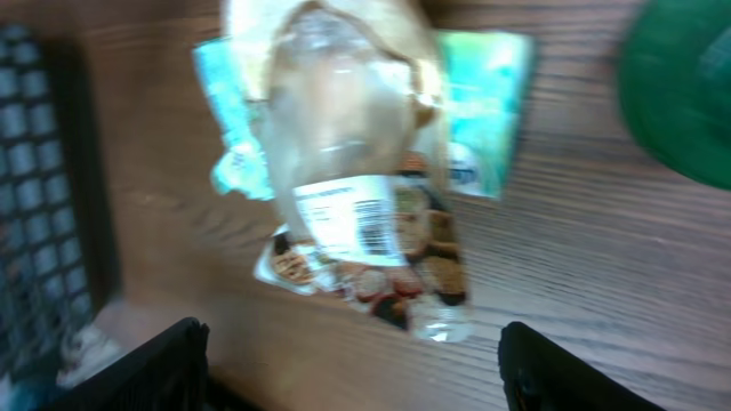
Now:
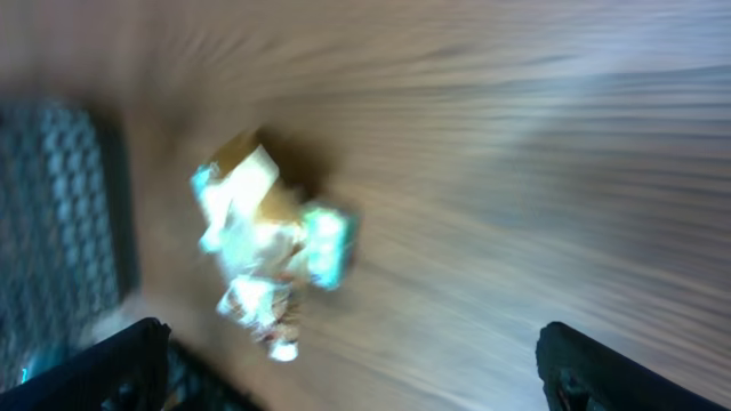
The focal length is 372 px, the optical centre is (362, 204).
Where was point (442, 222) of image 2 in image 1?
out of view
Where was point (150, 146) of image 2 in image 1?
[123, 69]
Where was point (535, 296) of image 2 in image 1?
out of view
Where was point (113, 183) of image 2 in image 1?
[72, 137]
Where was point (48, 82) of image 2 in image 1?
out of view
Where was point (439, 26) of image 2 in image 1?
out of view
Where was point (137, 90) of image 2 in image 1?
out of view
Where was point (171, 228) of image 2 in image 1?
[163, 192]
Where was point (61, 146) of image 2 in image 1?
out of view
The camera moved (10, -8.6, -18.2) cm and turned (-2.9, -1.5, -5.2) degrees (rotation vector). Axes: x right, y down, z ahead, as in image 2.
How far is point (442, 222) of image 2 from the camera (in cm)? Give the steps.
Same point in image 1: out of view, so can't triangulate
Depth by eye ≈ 30.2 cm
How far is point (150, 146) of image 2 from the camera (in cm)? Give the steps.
Same point in image 1: (123, 69)
Lens distortion: small
Without the rotation = (123, 69) rotated by (2.9, 1.5, 5.2) degrees = (146, 29)
Parallax in y = 29 - 146 = -117 px
Pixels from centre = 29 - 204 = -175 px
Depth = (focal length × move down - pixels from centre × move ahead) / parallax = (372 × (-8.6) - (-175) × (-18.2)) / (-117) = (-3199.2 - 3185) / (-117) = -6384.2 / (-117) = 54.6 cm
